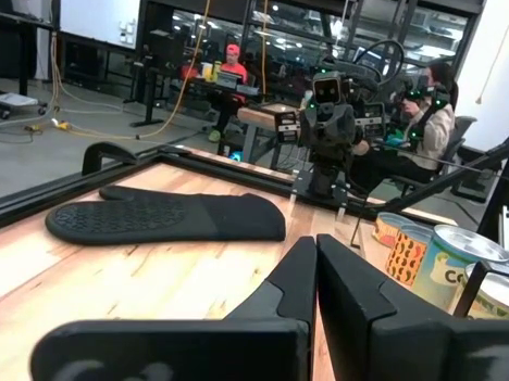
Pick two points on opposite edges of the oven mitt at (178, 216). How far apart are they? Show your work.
True span: about 33.9 cm
Edges: (47, 216), (283, 216)
Span in the image = 283 - 47 = 236 px
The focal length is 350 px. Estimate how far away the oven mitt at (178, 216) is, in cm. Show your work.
Depth = focal length * true span / span in the image = 350 * 33.9 / 236 = 50.3 cm
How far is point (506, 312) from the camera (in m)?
0.231
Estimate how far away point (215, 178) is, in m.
0.784
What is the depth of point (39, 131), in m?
3.364
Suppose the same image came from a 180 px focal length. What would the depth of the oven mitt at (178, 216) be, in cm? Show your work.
Depth = focal length * true span / span in the image = 180 * 33.9 / 236 = 25.9 cm
